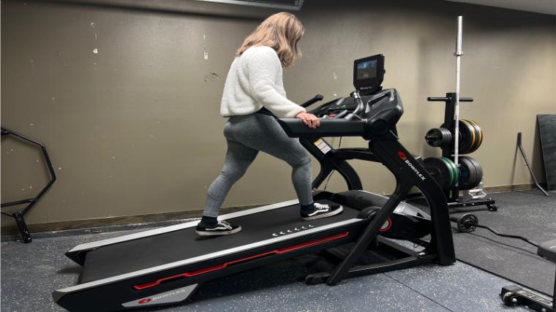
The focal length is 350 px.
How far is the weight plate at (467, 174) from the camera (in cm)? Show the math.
Opposite edges: (467, 156), (467, 190)
Actual size ≈ 33.7 cm
Apparent size = 190 - 156 = 34 px
Distance = focal length · actual size / apparent size = 350 · 33.7 / 34 = 346.9 cm
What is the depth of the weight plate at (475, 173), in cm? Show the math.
Opposite edges: (471, 157), (473, 188)
Actual size ≈ 31.1 cm
Apparent size = √((473 - 471)² + (188 - 157)²) = 31 px
Distance = focal length · actual size / apparent size = 350 · 31.1 / 31 = 351.1 cm
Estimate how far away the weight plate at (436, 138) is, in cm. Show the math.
Opposite edges: (424, 137), (452, 137)
Actual size ≈ 27.7 cm
Apparent size = 452 - 424 = 28 px
Distance = focal length · actual size / apparent size = 350 · 27.7 / 28 = 346.2 cm
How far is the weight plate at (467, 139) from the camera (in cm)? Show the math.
Opposite edges: (466, 119), (466, 153)
Actual size ≈ 34.6 cm
Apparent size = 153 - 119 = 34 px
Distance = focal length · actual size / apparent size = 350 · 34.6 / 34 = 356.2 cm
